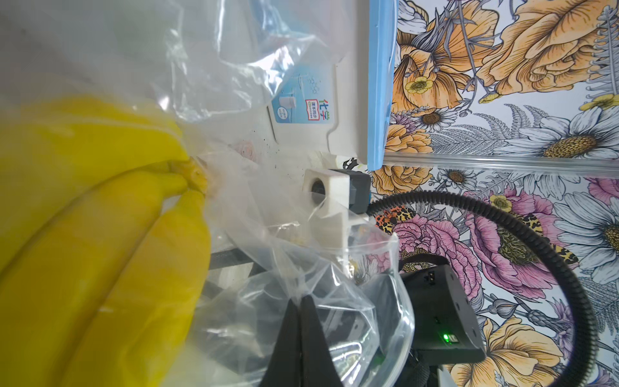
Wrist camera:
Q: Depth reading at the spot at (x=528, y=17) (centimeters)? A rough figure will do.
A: 41
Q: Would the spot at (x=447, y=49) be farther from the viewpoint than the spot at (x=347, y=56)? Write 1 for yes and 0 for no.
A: 1
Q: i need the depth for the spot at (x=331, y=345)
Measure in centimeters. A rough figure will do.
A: 11
